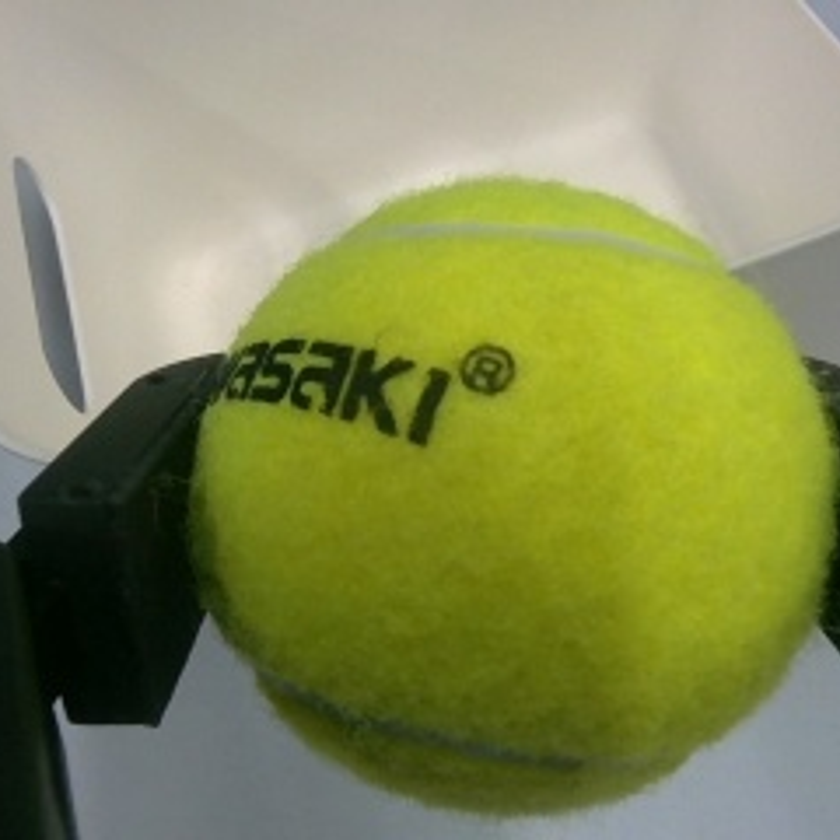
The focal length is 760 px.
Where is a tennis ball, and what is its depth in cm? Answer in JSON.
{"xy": [516, 463], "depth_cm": 6.7}
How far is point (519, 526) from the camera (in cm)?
6.6
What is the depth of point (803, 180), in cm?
27.7
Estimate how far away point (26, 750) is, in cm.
5.1
